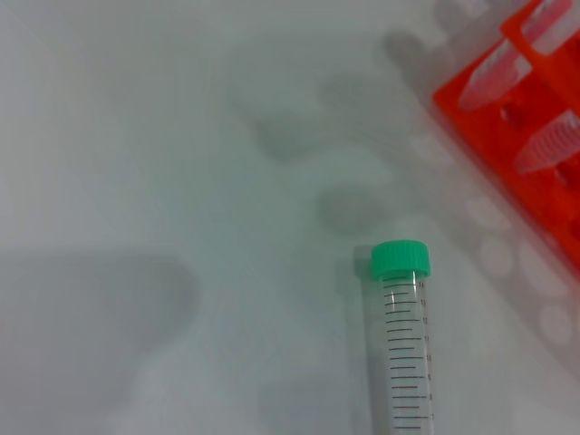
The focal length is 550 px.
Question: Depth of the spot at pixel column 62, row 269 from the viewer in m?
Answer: 0.159 m or so.

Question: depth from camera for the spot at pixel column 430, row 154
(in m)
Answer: Depth: 0.218 m.

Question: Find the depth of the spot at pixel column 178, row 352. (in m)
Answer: It's about 0.162 m away.

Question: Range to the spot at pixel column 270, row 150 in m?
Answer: Somewhere near 0.195 m.

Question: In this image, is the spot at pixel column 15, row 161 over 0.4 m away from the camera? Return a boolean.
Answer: False

